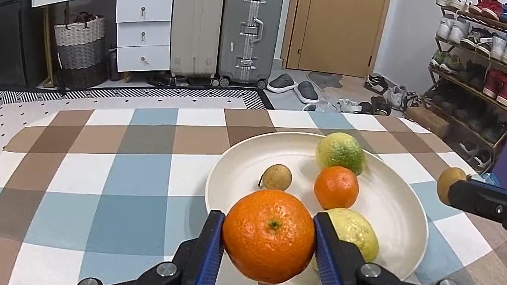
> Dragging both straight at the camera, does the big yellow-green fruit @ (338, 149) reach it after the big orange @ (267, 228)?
yes
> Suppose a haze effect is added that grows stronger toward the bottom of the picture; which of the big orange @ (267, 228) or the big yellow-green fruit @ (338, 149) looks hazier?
the big orange
